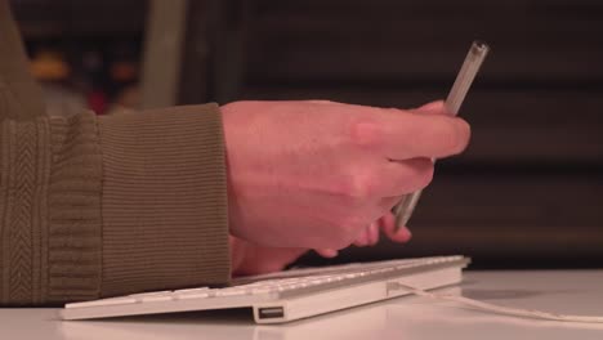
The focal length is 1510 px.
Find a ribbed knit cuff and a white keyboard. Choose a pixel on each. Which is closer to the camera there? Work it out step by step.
Ribbed knit cuff: at (164, 200), depth ≈ 96.9 cm
White keyboard: at (289, 291), depth ≈ 86.5 cm
Compare the depths: 86.5 < 96.9
Closer to the camera: white keyboard
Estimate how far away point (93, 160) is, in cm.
95.9
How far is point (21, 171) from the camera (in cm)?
96.9
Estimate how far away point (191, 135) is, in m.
0.975
